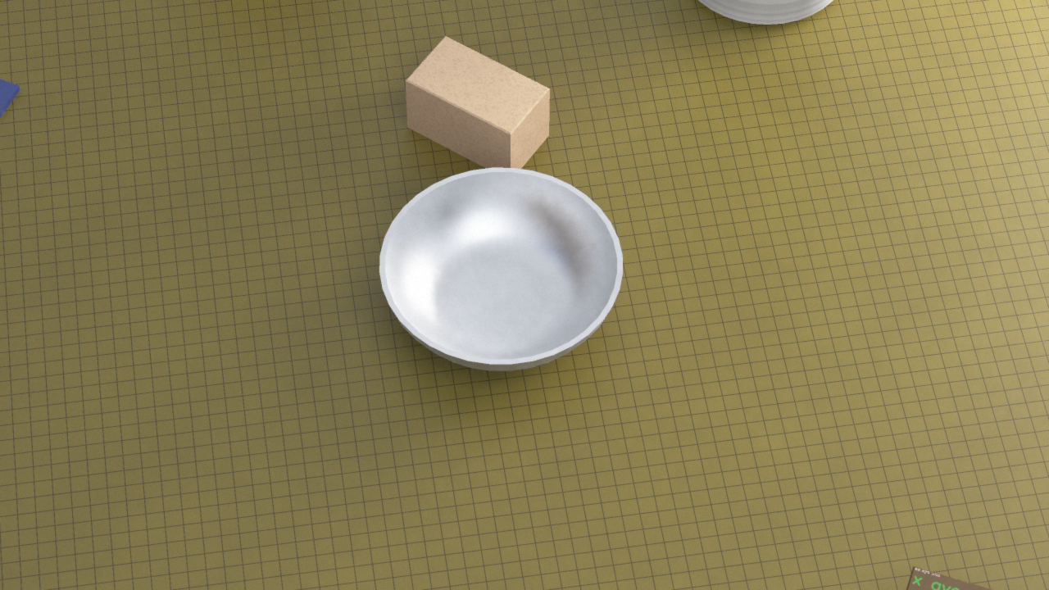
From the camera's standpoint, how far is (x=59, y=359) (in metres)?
1.434

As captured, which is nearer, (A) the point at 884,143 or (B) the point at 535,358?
(B) the point at 535,358

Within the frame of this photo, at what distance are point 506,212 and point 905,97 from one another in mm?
241

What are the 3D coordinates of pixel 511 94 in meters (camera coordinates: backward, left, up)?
(-1.485, 0.007, 0.108)

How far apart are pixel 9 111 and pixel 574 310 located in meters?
0.343

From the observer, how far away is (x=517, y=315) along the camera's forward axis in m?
1.447

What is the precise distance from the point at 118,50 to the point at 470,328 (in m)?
0.279

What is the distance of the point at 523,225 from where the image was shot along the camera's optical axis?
1472 millimetres

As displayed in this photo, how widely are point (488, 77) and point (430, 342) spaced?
0.568 ft

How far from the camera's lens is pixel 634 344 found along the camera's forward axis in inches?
56.74

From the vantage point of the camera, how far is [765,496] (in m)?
1.388

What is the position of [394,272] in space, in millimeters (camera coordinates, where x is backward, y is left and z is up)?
(-1438, 68, 12)

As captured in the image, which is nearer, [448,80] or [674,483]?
[674,483]

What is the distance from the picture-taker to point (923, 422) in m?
1.414

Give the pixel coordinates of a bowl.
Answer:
(501, 268)

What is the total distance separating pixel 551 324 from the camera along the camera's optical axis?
1.443 meters

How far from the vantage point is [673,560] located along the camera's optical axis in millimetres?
1366
